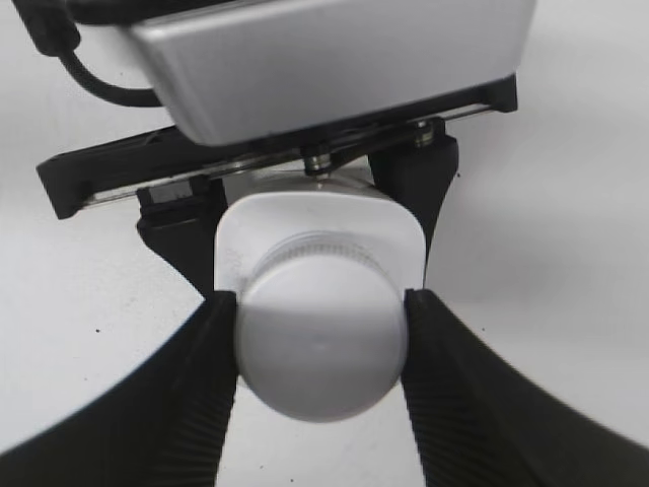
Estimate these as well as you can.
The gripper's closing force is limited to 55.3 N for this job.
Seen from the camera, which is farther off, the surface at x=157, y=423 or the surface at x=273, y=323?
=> The surface at x=273, y=323
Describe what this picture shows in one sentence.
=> A close-up from a gripper-mounted camera shows two black fingers around a round white cap, with a silver and black device above it and a pale surface behind.
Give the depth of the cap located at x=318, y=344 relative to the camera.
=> 0.104 m
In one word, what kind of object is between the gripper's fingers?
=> Cap
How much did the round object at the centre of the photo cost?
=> Can't tell from the photo
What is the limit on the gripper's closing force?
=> 55.3 N
